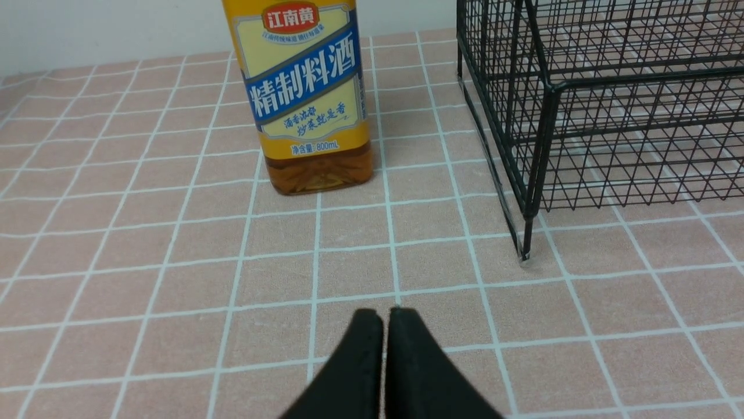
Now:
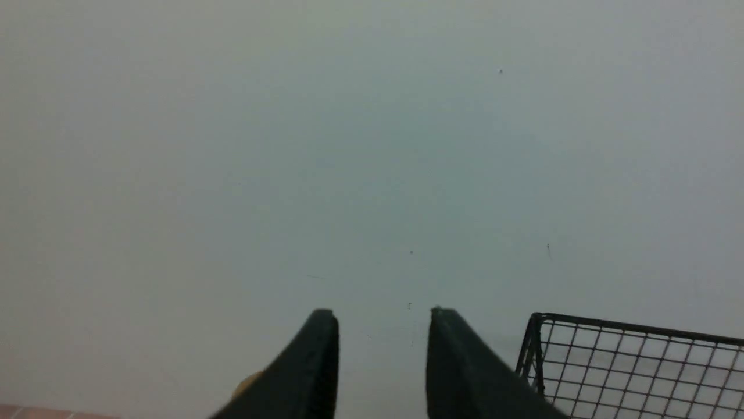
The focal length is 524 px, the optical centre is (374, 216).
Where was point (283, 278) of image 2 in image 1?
out of view
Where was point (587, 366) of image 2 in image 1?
out of view
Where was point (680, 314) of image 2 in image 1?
out of view
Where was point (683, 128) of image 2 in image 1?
out of view
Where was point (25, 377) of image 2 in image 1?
[40, 32]
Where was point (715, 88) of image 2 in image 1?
out of view
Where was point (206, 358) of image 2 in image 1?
out of view
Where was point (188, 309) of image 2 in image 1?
out of view
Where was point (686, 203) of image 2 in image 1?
out of view
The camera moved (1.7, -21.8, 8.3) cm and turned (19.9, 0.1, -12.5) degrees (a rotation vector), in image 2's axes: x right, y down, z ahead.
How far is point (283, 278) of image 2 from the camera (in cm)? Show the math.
Same point in image 1: out of view, so can't triangulate
Estimated depth: about 44.0 cm
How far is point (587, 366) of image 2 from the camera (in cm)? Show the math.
Same point in image 1: out of view, so can't triangulate
Estimated depth: about 45.0 cm
